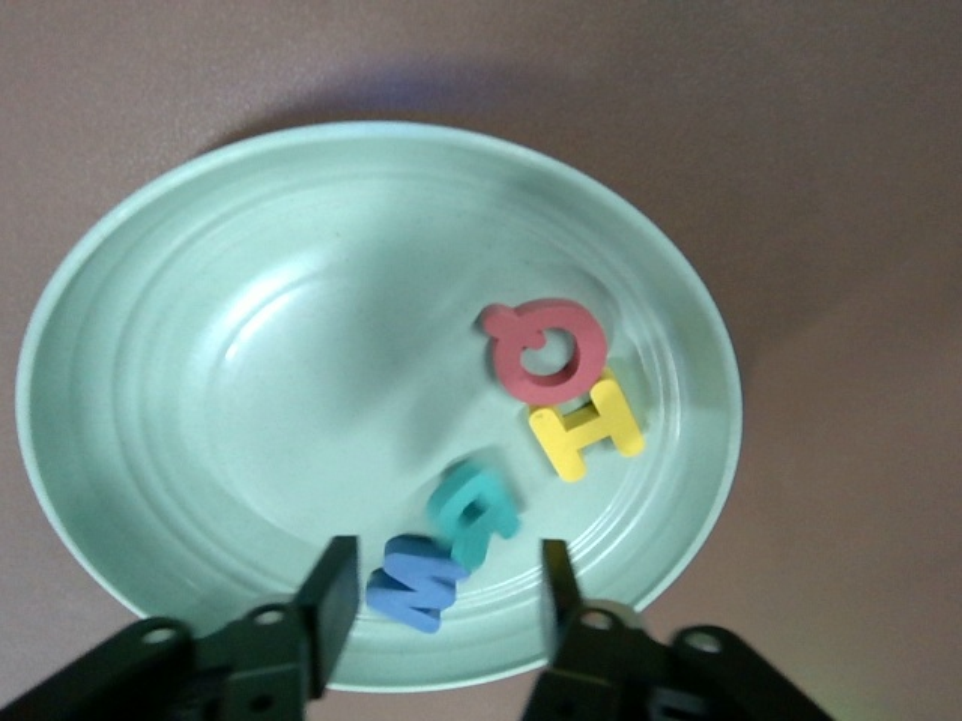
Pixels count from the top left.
<question>From the tips of the fingers, how far is it to the teal letter at pixel (x=475, y=512), in cm? Leave out the unit.</question>
<answer>3.2</answer>
